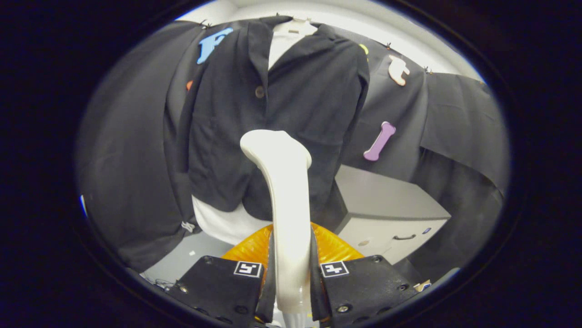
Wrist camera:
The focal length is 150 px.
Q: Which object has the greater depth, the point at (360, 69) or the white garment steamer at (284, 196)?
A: Of the point at (360, 69) and the white garment steamer at (284, 196), the more distant from the viewpoint is the point at (360, 69).
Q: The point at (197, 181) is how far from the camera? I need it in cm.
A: The camera sees the point at (197, 181) at a depth of 28.2 cm.
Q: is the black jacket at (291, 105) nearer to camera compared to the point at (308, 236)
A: no
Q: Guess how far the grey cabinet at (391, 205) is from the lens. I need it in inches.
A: The camera sees the grey cabinet at (391, 205) at a depth of 12.0 in.
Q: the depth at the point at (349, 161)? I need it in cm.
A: Measured from the camera, the point at (349, 161) is 86.5 cm away.
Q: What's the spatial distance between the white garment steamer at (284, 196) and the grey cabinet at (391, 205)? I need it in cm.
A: Straight-line distance, the white garment steamer at (284, 196) to the grey cabinet at (391, 205): 33.0 cm.
